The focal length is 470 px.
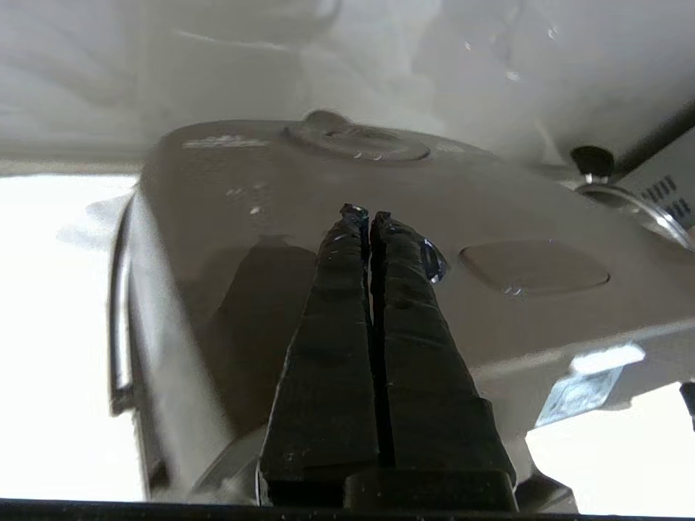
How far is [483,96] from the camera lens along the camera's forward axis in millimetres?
578

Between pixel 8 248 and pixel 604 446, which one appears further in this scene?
pixel 604 446

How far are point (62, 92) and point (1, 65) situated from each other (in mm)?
46

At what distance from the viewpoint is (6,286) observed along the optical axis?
402 millimetres

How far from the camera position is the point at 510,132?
661mm

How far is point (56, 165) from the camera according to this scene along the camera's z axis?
452 mm

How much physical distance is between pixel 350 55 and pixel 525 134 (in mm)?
333

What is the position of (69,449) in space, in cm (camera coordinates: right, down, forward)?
(-22.9, 15.6, 37.3)

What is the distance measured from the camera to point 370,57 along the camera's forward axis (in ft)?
1.52

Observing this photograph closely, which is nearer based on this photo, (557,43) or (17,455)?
(17,455)

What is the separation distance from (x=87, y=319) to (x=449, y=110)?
0.46 m

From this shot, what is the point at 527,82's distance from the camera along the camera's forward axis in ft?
1.89

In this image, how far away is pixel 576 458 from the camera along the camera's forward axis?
594mm

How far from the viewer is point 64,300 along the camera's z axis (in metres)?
0.42

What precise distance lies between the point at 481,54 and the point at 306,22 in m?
0.21

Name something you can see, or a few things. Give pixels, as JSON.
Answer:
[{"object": "round steam knob", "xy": [355, 139]}, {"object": "oval release button", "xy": [534, 268]}]

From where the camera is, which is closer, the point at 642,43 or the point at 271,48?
the point at 271,48

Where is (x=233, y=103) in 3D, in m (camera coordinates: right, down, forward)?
(-0.113, -0.154, 0.459)
